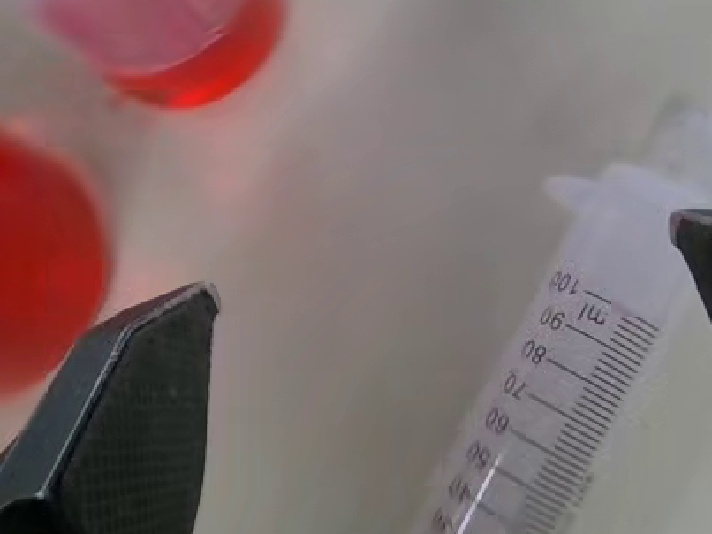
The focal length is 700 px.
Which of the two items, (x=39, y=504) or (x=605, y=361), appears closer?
(x=39, y=504)

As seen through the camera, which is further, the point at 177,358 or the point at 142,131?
the point at 142,131

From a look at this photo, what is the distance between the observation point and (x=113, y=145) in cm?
20.9

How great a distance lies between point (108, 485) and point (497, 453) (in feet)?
0.384

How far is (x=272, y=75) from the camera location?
0.673ft

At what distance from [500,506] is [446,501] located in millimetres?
13

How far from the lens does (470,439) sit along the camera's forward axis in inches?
6.69

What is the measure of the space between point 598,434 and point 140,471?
12.0 cm

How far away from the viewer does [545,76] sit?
195 mm

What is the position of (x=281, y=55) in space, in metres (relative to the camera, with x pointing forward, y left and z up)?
(0.205, 0.022, 0.063)

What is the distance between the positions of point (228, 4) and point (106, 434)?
0.144 m

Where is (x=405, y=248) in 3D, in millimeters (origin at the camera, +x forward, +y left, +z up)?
(188, -13, 5)

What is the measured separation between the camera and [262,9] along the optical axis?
7.72 inches

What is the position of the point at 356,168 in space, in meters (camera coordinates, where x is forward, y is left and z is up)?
(0.197, 0.000, 0.028)

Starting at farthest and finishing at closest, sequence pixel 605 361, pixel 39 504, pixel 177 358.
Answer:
pixel 605 361, pixel 177 358, pixel 39 504

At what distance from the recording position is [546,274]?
0.176m

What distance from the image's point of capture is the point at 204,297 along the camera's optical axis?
10.2cm

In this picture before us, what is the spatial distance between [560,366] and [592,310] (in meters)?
0.016

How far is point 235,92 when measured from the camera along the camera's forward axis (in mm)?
206

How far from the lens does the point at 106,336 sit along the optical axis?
0.079m

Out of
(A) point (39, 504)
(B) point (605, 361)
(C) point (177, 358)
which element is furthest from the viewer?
(B) point (605, 361)

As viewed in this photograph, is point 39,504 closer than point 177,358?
Yes
